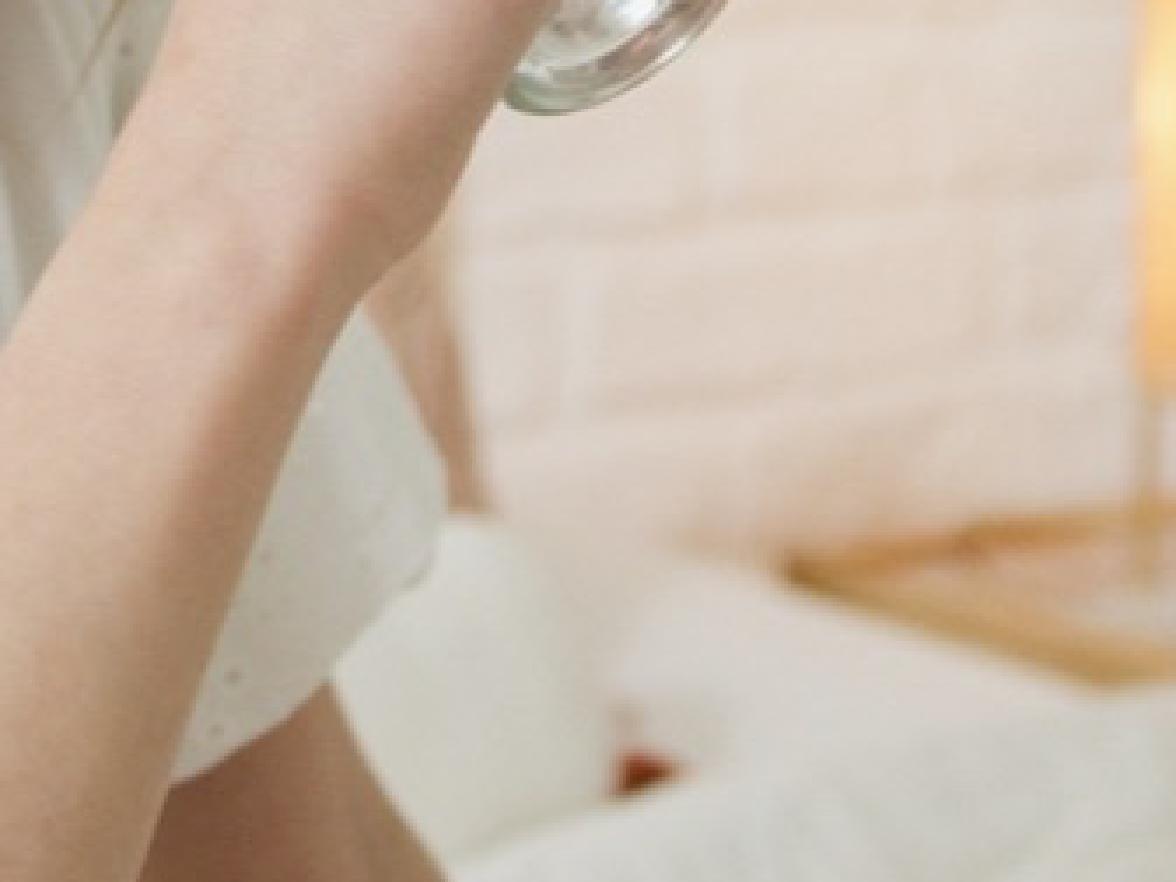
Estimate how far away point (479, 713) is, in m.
1.712
